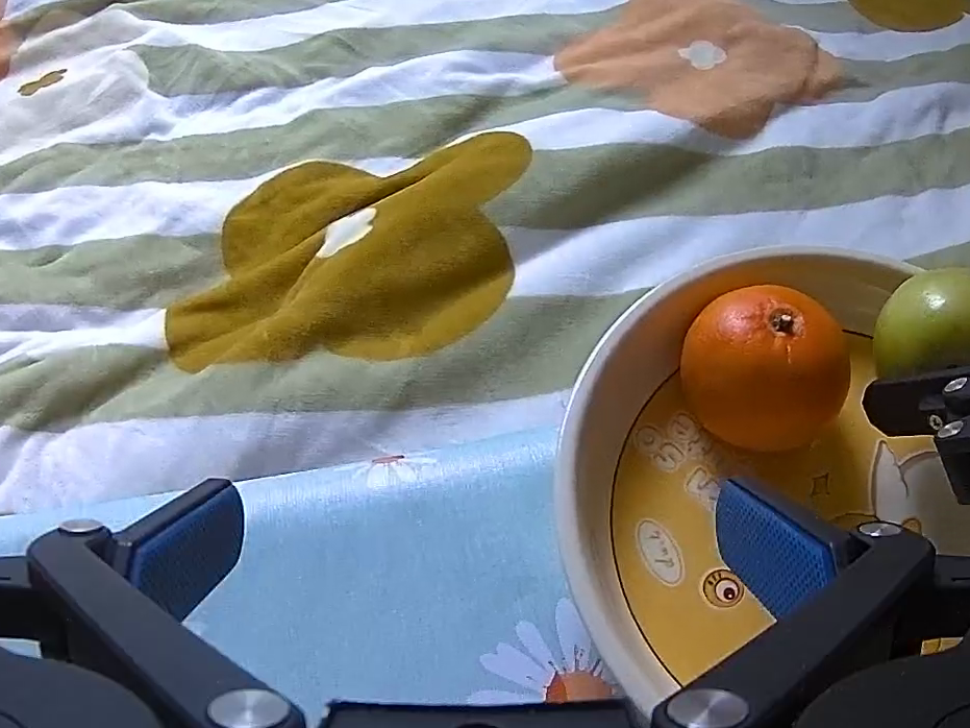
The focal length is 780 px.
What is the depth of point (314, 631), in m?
0.23
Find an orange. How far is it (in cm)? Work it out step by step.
Location: (765, 357)
Endpoints: (765, 285), (765, 451)
Size in pixels = 451 − 285 = 166 px
Actual size ≈ 5.4 cm
Distance = focal length × actual size / size in pixels = 780 × 5.4 / 166 = 25.4 cm
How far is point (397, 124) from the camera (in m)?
0.68
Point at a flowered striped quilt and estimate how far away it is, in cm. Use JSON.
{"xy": [314, 183], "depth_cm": 63.6}
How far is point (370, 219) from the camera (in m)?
0.58
